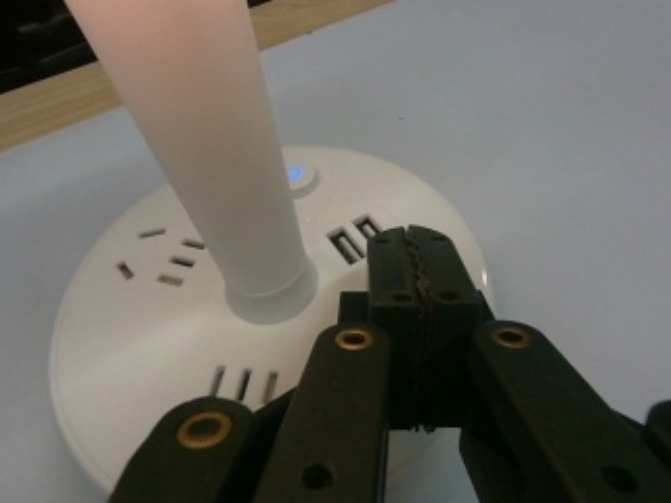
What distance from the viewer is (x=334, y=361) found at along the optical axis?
0.07 m

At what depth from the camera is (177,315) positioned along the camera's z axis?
117 millimetres

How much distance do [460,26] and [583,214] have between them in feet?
0.48

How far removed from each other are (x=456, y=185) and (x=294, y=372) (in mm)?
105

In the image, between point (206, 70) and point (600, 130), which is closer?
point (206, 70)

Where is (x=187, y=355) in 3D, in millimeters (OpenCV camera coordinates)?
(-35, 25, 110)

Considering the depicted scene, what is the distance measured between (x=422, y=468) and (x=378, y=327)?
0.05 m

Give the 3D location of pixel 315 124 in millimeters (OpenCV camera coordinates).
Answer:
(-9, -57, 206)

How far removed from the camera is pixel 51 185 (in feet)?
0.65

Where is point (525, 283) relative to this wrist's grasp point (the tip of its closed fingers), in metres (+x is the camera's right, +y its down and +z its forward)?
(0.046, 0.004, 0.035)

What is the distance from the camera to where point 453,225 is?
0.13m

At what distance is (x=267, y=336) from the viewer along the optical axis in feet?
0.36

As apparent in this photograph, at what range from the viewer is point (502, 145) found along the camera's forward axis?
0.19 meters

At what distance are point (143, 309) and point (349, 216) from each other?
0.198 feet

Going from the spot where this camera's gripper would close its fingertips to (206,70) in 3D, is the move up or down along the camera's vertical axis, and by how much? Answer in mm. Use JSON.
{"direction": "up", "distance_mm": 32}

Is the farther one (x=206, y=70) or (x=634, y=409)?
(x=634, y=409)

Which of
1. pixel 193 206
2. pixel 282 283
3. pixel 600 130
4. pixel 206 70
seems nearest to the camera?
pixel 206 70

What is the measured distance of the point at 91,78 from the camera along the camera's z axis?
0.28 meters

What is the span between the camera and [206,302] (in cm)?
11.9

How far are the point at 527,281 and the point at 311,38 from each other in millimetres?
185

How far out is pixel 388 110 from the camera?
0.21m

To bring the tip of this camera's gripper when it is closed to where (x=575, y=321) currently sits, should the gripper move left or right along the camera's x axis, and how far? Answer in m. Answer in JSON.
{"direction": "right", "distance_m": 0.057}

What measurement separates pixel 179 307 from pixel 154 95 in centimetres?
6.5

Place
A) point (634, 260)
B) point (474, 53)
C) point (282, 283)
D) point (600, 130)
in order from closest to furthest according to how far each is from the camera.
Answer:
point (282, 283)
point (634, 260)
point (600, 130)
point (474, 53)

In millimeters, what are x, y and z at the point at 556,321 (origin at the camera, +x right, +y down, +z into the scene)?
(69, 22, 137)

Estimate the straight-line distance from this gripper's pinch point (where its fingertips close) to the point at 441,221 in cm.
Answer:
2.7

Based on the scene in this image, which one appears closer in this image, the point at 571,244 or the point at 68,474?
the point at 68,474
